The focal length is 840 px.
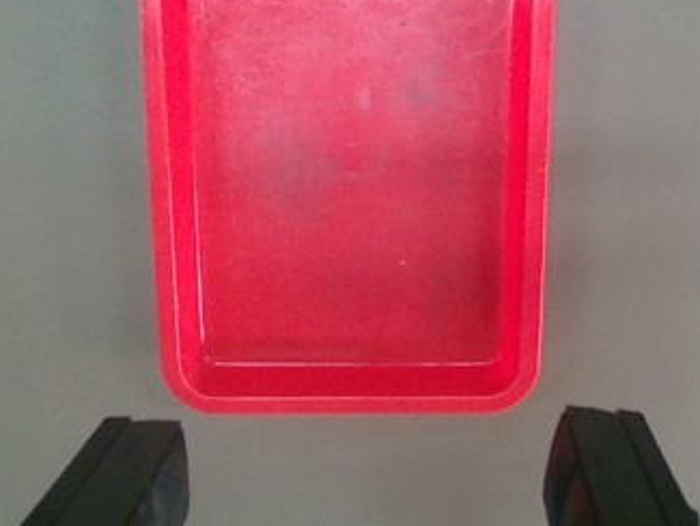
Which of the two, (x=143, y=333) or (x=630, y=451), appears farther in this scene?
(x=143, y=333)

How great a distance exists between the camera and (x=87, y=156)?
59.0cm

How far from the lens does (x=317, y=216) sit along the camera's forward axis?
59.1 centimetres

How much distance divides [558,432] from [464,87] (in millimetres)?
359

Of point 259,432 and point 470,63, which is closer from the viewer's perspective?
point 470,63

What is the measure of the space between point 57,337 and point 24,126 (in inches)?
6.09

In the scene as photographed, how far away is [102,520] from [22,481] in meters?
0.53

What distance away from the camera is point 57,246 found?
612 mm

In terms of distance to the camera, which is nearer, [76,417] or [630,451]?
[630,451]

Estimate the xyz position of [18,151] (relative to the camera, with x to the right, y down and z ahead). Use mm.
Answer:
(-228, -78, 592)

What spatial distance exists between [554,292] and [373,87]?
19.6cm

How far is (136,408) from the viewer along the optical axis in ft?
2.13

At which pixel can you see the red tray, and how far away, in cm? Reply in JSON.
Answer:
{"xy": [175, 186], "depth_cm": 57.0}

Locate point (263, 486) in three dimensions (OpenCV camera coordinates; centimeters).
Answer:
(-6.3, 16.6, 66.0)

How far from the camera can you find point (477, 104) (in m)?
0.56

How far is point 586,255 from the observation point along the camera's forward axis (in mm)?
589

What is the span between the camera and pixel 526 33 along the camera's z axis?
1.733 feet

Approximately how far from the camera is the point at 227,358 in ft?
2.06
